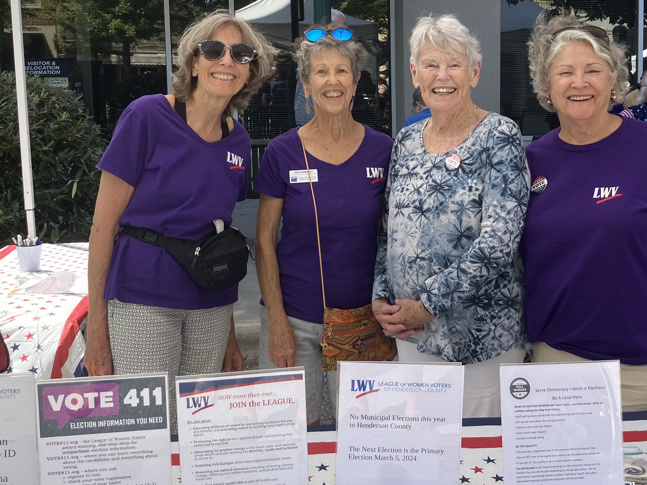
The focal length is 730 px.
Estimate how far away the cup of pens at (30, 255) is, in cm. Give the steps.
Edges: (28, 237), (28, 272)
Actual size ≈ 16.2 cm
Size in pixels = 272 - 237 = 35 px
Depth = focal length × actual size / size in pixels = 730 × 16.2 / 35 = 337.9 cm
